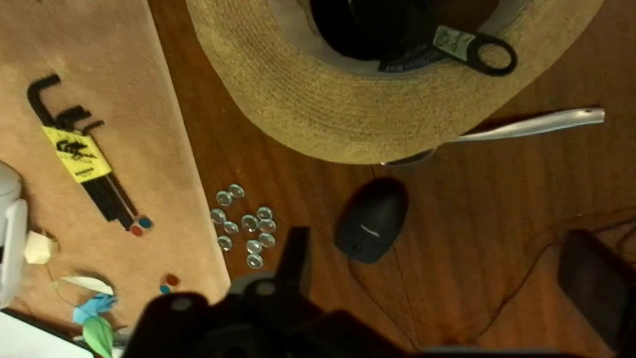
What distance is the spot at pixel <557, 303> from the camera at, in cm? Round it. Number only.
50
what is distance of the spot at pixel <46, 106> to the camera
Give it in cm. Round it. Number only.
56
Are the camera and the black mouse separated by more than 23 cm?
Yes
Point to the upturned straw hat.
<343, 117>
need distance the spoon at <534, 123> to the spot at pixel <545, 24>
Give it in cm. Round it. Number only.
14
